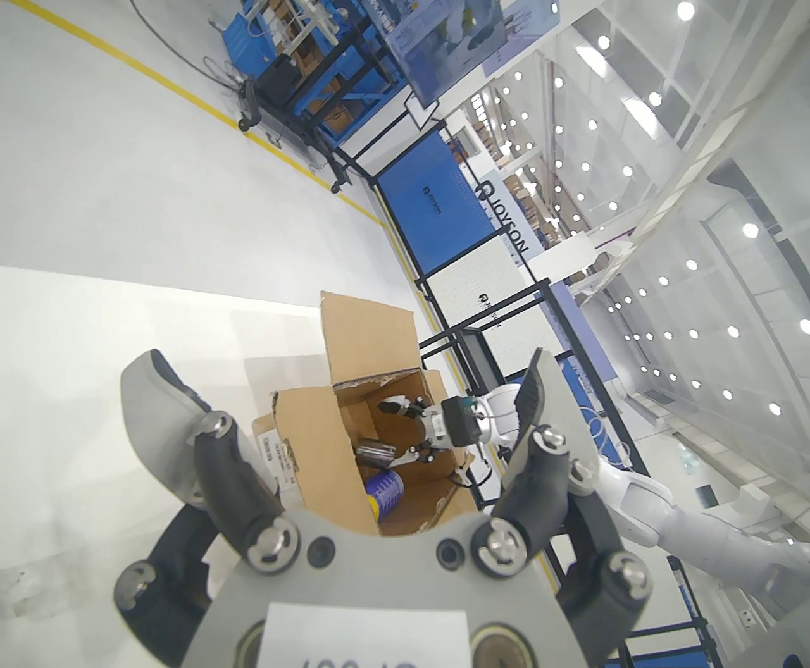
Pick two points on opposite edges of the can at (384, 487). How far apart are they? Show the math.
Physical size ≈ 6.2 cm
Endpoints: (379, 473), (392, 509)
Size in pixels = √((392 − 379)² + (509 − 473)²) = 38 px
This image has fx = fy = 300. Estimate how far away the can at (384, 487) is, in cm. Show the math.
Depth = focal length × physical size ÷ size in pixels = 300 × 6.2 ÷ 38 = 48.9 cm
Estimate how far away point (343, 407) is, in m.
0.617
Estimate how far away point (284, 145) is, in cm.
238.4
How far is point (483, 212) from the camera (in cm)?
321.7
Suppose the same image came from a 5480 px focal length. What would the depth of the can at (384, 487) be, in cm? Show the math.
Depth = focal length × physical size ÷ size in pixels = 5480 × 6.2 ÷ 38 = 894.1 cm
